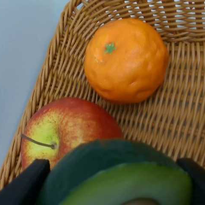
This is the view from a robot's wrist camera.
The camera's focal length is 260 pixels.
Let me know the depth of the basket floor @ x=190, y=85. [inches]
Answer: 8.2
Determine whether the spot at pixel x=40, y=131 is positioned at a distance of less than 5.4 inches from the camera. True or false?
Answer: false
How do the red apple @ x=65, y=128 and the spot at pixel x=2, y=175 compare, which is closer to the camera?
Answer: red apple @ x=65, y=128
Am I right that the spot at pixel x=87, y=183 is closer to the camera than the orange tangerine @ x=126, y=60, or not? True or false?
Answer: true
Depth of the spot at pixel x=195, y=174 from the viewer? [inches]
Answer: 3.7
Between the spot at pixel x=195, y=174 and the basket floor @ x=190, y=85, what's the distance? [inches]
Answer: 5.0
